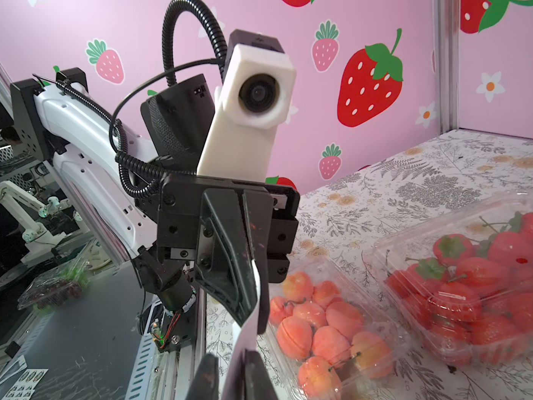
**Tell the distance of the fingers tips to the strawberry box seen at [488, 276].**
32.1 centimetres

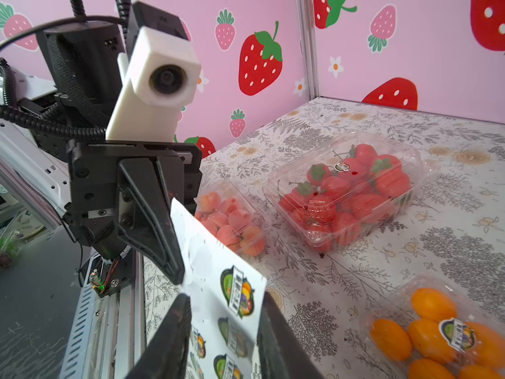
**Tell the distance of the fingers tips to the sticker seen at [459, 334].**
23.2 centimetres

